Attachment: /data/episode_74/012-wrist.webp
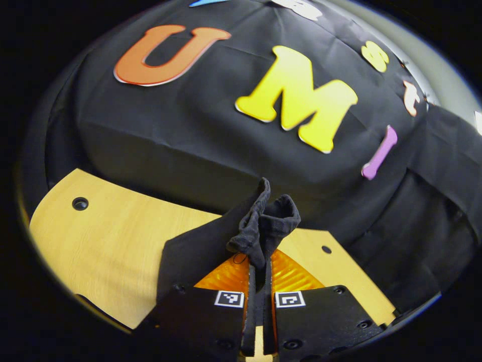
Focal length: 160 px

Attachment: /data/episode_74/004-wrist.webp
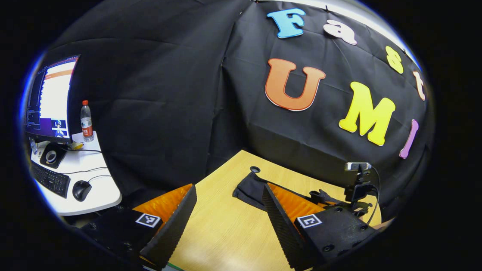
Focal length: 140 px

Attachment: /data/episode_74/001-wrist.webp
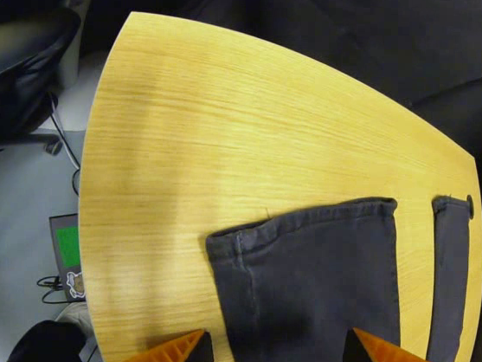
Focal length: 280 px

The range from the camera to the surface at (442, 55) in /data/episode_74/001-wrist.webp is 494 millimetres.
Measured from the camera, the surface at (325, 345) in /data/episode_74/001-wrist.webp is 157 millimetres away.
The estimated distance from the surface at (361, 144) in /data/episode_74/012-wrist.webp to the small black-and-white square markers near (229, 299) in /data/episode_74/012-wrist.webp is 661 millimetres.
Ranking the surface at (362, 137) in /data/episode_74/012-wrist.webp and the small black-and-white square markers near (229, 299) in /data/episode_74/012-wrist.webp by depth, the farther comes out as the surface at (362, 137) in /data/episode_74/012-wrist.webp.
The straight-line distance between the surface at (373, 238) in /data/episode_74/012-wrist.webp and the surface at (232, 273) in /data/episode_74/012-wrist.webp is 949 millimetres.
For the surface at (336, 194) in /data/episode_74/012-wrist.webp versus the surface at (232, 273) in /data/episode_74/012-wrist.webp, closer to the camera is the surface at (232, 273) in /data/episode_74/012-wrist.webp.
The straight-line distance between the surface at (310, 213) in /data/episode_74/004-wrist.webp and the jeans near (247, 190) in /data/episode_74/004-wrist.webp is 429 millimetres.
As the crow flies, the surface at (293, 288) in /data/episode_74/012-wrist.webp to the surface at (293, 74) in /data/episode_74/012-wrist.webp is 510 millimetres.
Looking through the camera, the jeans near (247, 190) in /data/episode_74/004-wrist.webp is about 476 millimetres away.
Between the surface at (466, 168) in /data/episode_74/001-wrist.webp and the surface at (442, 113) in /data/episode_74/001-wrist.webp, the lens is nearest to the surface at (466, 168) in /data/episode_74/001-wrist.webp.
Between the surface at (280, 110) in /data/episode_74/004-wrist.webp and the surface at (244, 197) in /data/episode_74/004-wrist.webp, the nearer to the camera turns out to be the surface at (244, 197) in /data/episode_74/004-wrist.webp.
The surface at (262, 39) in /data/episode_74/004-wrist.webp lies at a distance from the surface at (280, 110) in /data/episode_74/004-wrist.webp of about 519 millimetres.
